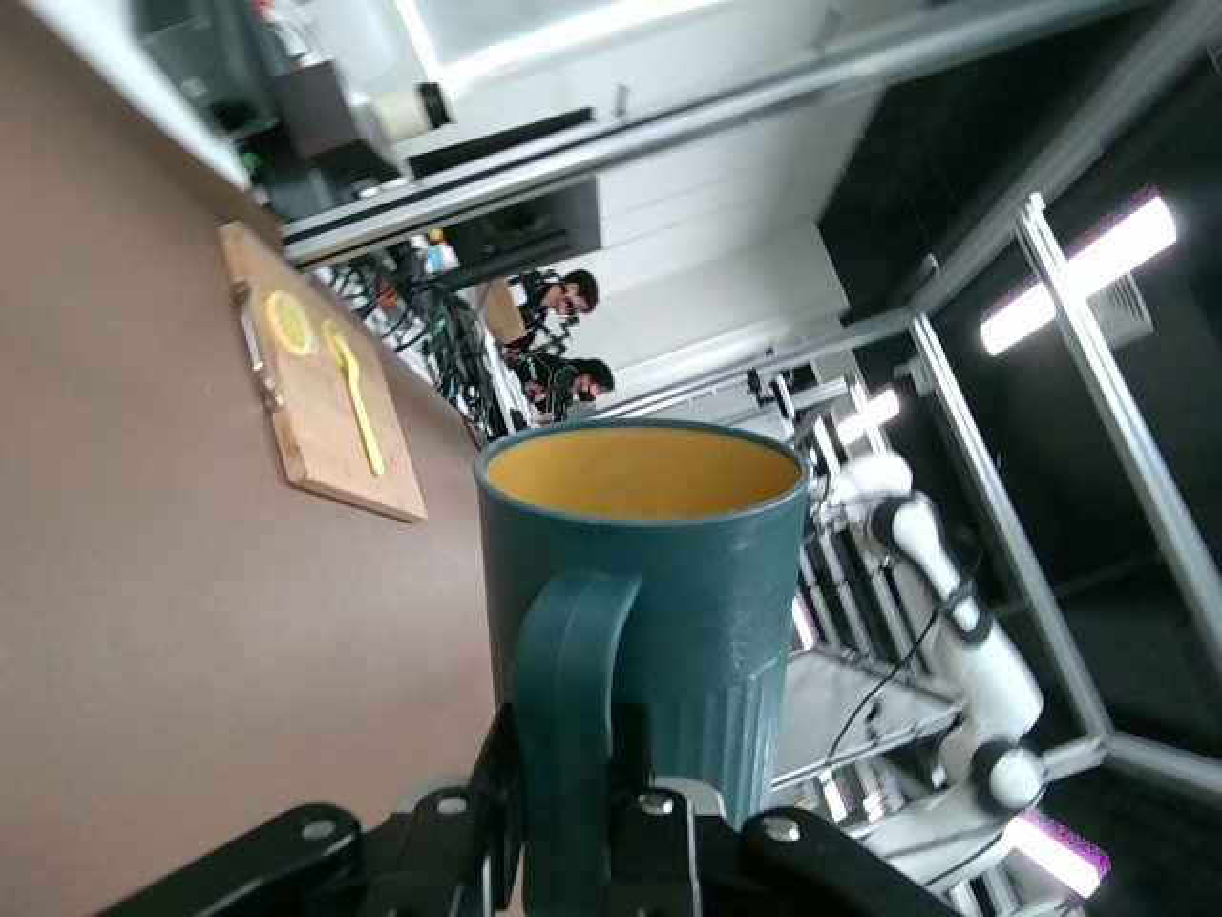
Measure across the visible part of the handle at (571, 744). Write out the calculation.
Physical span ≈ 1.7 cm
Edges: (519, 738), (612, 749)
Span in pixels = √((612 − 519)² + (749 − 738)²) = 94 px
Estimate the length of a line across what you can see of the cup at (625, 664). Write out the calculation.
Physical span ≈ 6.4 cm
Edges: (494, 675), (785, 651)
Span in pixels = √((785 − 494)² + (675 − 651)²) = 292 px
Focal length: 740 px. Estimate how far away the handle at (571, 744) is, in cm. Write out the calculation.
Depth = focal length × physical span ÷ span in pixels = 740 × 1.7 ÷ 94 = 13.4 cm
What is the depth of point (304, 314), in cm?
70.1
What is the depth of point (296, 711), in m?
0.479
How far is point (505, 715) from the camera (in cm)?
15.2
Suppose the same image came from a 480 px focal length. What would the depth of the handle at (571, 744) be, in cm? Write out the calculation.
Depth = focal length × physical span ÷ span in pixels = 480 × 1.7 ÷ 94 = 8.7 cm
